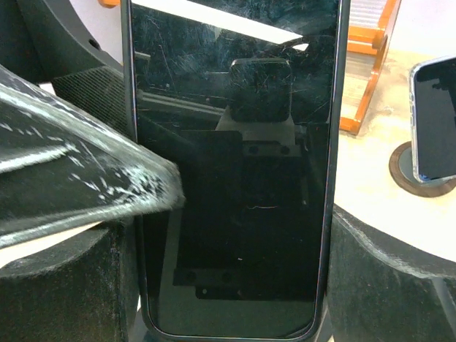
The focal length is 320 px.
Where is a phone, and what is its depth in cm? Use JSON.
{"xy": [444, 78], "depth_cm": 34.5}
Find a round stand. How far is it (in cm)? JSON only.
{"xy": [436, 188], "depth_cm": 43.7}
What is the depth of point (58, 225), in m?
0.10
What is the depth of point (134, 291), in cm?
11.6
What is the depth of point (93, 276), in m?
0.08
